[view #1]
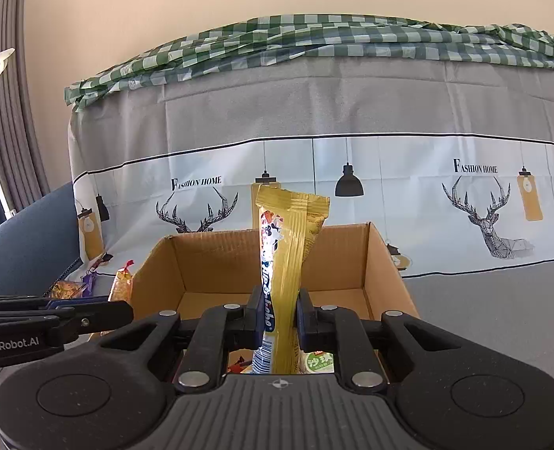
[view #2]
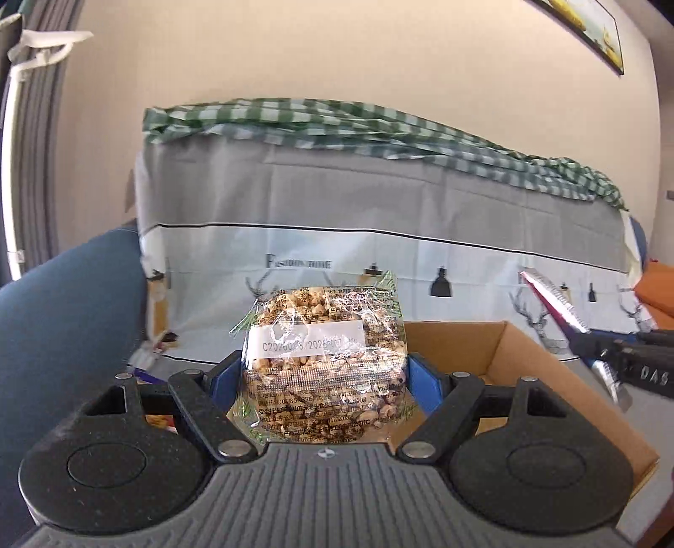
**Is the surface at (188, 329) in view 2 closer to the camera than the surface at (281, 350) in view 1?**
No.

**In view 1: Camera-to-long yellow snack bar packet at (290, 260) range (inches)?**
Approx. 5.0 inches.

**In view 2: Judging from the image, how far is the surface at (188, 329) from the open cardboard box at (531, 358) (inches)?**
Approx. 22.6 inches.

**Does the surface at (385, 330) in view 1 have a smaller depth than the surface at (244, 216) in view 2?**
Yes.

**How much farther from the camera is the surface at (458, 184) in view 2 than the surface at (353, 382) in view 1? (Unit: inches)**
23.6 inches.

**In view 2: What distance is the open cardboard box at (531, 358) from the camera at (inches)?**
Approx. 14.8 inches.

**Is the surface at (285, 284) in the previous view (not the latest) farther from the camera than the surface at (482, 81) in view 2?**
No.

